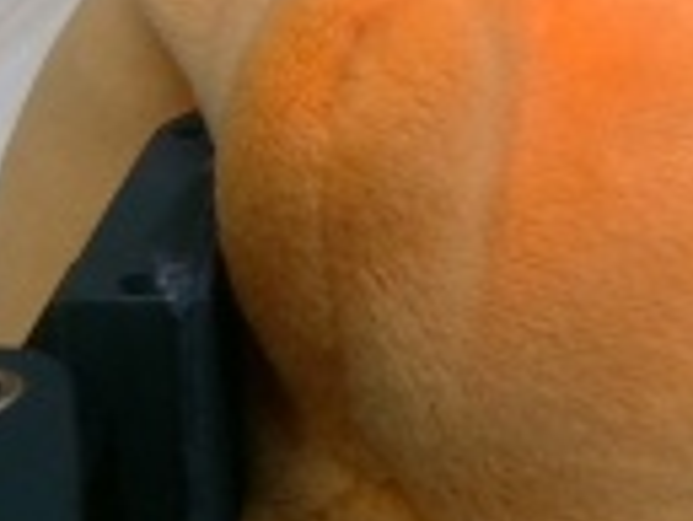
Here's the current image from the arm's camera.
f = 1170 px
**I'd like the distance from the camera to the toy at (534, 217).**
0.076 meters

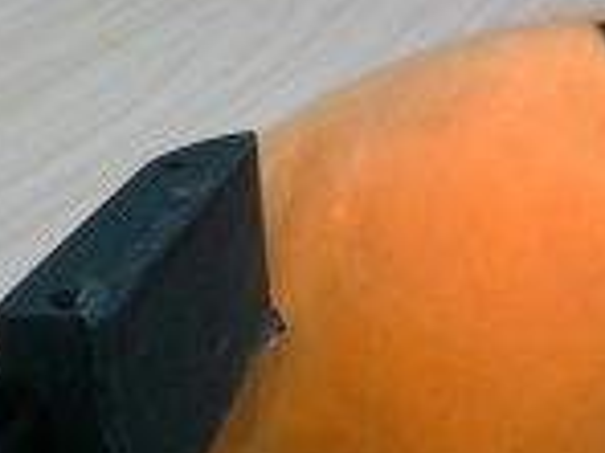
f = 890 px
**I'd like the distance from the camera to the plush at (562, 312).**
0.103 meters

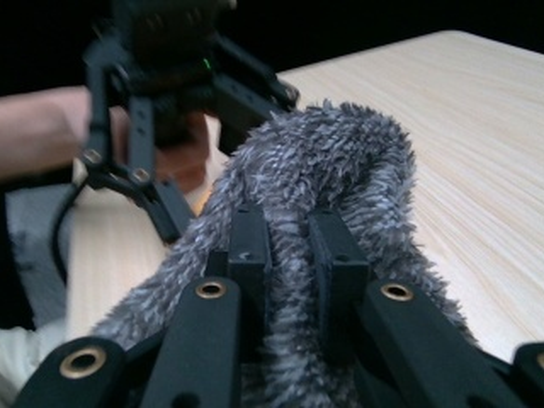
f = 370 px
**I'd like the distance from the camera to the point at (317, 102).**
0.461 meters

